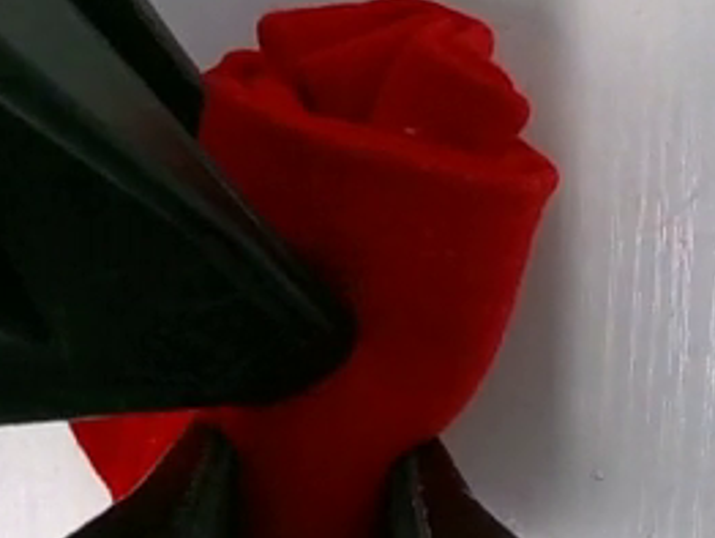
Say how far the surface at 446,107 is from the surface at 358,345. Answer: ~28 mm
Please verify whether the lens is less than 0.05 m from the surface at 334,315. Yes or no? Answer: No
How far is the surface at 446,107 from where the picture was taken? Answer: ~119 mm
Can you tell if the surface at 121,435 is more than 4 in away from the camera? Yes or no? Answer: Yes
